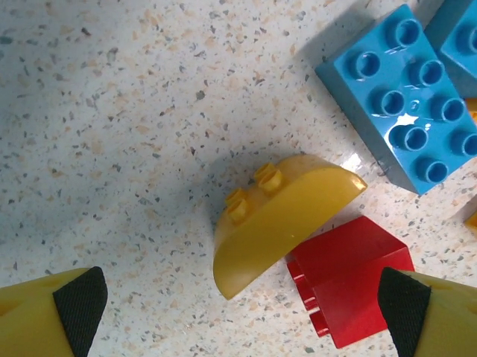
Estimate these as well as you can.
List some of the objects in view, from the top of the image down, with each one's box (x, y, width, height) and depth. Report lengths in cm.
- blue toy block: [425, 0, 52, 98]; 10.1 cm
- blue toy block: [315, 5, 162, 190]; 10.2 cm
- yellow curved toy block: [466, 99, 11, 23]; 12.0 cm
- yellow curved toy block: [213, 155, 154, 144]; 9.8 cm
- yellow curved toy block: [464, 212, 13, 23]; 13.6 cm
- red toy block: [288, 216, 126, 132]; 10.8 cm

